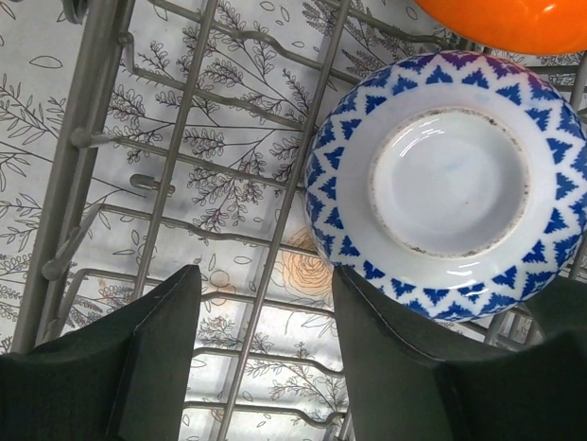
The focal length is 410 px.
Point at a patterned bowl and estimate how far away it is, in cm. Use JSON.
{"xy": [451, 173], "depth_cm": 12.7}
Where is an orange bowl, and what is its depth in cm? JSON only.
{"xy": [529, 20], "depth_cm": 14.6}
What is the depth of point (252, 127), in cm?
18.9
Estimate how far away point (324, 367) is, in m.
0.218
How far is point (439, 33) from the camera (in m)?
0.206
